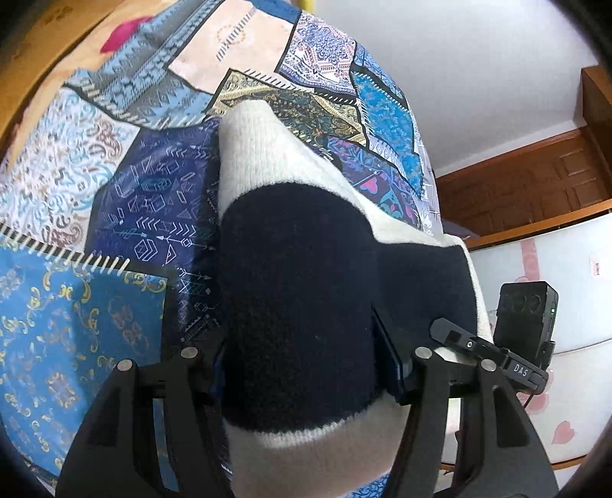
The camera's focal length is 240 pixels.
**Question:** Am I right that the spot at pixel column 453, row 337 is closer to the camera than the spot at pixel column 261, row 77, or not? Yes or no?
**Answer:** yes

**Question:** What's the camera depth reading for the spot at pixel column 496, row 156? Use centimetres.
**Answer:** roughly 155.9 centimeters

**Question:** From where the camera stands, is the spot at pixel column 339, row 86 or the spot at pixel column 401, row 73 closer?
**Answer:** the spot at pixel column 339, row 86

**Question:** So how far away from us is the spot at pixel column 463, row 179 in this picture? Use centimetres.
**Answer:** roughly 184.3 centimeters

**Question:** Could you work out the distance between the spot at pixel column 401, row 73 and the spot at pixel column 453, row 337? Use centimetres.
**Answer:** roughly 161.2 centimeters

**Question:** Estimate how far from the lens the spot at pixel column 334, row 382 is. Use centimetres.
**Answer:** roughly 7.2 centimeters

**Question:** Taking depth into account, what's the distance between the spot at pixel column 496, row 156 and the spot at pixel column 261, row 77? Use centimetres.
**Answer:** roughly 232.1 centimeters

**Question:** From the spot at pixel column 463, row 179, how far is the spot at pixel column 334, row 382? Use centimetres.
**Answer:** roughly 243.4 centimeters

